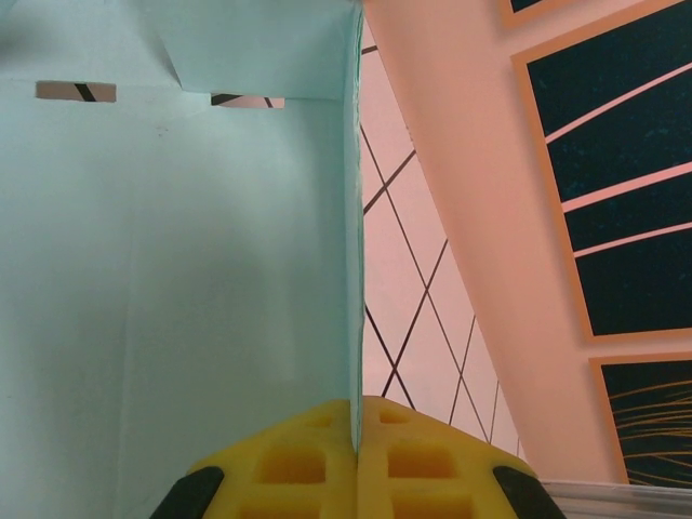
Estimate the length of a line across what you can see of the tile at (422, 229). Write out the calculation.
Real size ~ 9.2 cm
Edge pixels: (401, 171), (435, 262)
Apparent size = sqrt((435 - 401)**2 + (262 - 171)**2) = 97 px
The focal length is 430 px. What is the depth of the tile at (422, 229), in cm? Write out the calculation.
Distance from the camera = focal length * real size / apparent size = 430 * 9.2 / 97 = 40.8 cm
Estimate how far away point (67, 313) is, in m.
0.126
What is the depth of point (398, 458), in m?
0.071
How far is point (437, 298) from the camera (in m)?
0.395
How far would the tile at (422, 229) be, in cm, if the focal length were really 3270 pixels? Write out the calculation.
Distance from the camera = focal length * real size / apparent size = 3270 * 9.2 / 97 = 310.1 cm
